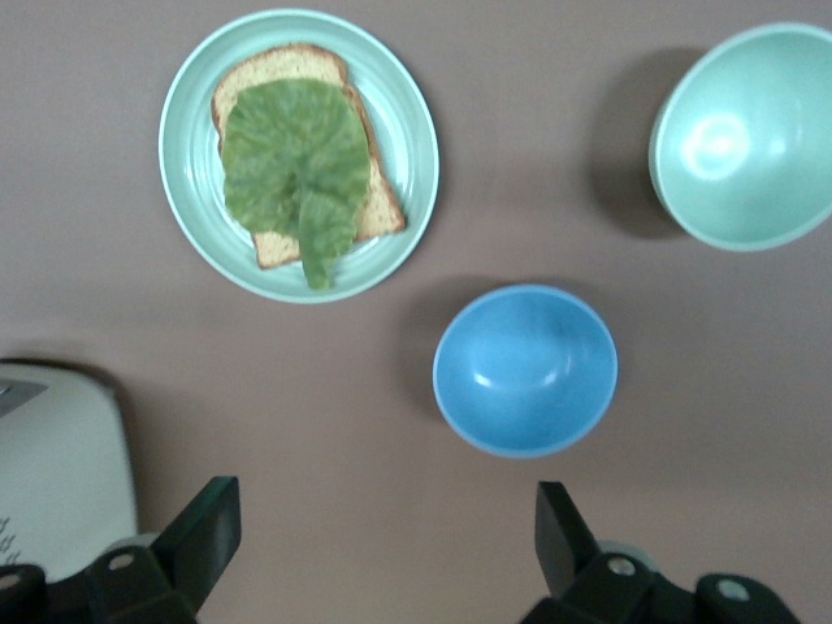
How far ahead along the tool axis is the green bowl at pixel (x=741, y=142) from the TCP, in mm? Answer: 210 millimeters
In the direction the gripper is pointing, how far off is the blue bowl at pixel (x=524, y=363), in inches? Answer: 9.8 inches
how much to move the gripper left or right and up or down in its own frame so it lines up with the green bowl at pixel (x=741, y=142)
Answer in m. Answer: 0.241 meters right / 0.170 meters up
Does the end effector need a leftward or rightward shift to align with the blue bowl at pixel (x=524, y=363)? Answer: right
